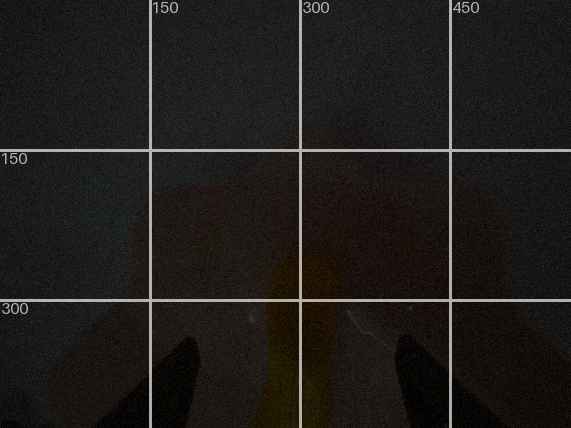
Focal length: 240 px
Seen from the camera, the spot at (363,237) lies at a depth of 15.7 cm.
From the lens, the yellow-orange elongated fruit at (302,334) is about 13.1 cm away.
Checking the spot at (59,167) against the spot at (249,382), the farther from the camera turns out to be the spot at (59,167).
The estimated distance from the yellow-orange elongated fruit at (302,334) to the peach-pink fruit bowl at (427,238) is 8.7 cm.
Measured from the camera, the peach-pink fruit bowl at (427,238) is 13.4 cm away.
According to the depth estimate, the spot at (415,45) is 21.1 cm from the camera.
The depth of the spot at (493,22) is 20.5 cm.
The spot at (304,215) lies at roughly 16.4 cm from the camera.
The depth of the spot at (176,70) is 24.7 cm.
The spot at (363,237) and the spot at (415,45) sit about 17.8 cm from each other.
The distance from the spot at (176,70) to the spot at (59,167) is 14.6 cm.
